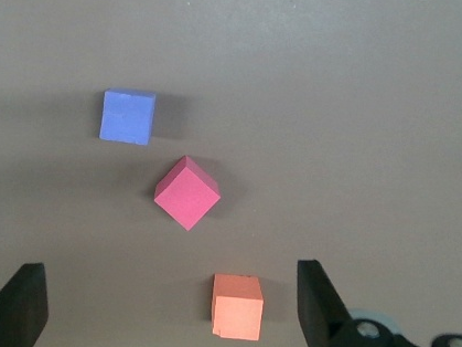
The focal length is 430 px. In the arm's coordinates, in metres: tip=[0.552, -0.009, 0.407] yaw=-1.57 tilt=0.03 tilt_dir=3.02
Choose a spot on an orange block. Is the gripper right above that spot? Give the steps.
Orange block: pixel (236, 311)
Where the gripper would land: (190, 112)
Gap right in the image ≈ 0.055 m
Gap up in the image ≈ -0.254 m
Image right, in the arm's axes = (cos(yaw), sin(yaw)) = (cos(-1.57), sin(-1.57)) = (0.001, -1.000)
Image up, in the arm's axes = (-sin(yaw), cos(yaw)) = (1.000, 0.001)
Move = gap right · image right + gap up · image up = 0.055 · (0.001, -1.000) + (-0.254) · (1.000, 0.001) = (-0.254, -0.055) m
Goal = tip + move = (0.552, -0.009) + (-0.254, -0.055) = (0.298, -0.064) m
Distance to move = √((-0.254)² + (-0.055)²) = 0.260 m
Lined up (within 0.02 m)? 0.260 ≥ 0.02, so no
